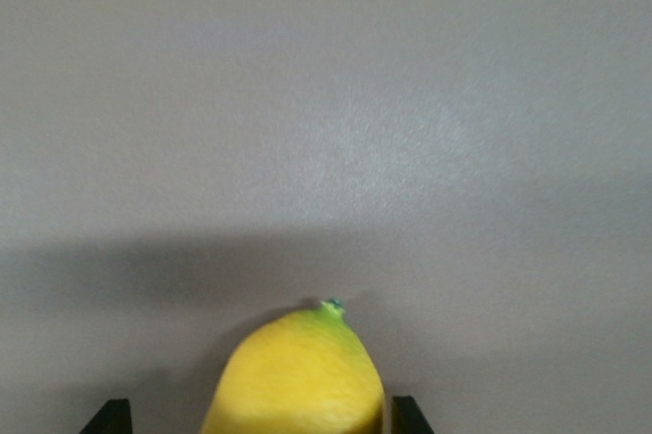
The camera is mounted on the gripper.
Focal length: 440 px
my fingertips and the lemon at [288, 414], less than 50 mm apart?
Yes

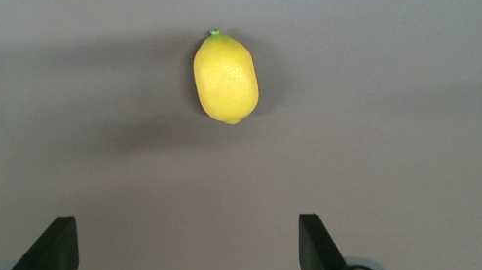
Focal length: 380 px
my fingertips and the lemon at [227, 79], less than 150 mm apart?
No

